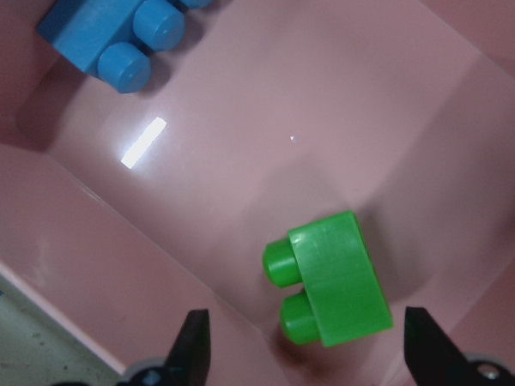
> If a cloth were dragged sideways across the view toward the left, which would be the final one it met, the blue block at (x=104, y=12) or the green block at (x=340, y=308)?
the blue block
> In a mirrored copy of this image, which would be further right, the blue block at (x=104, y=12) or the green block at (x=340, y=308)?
the blue block
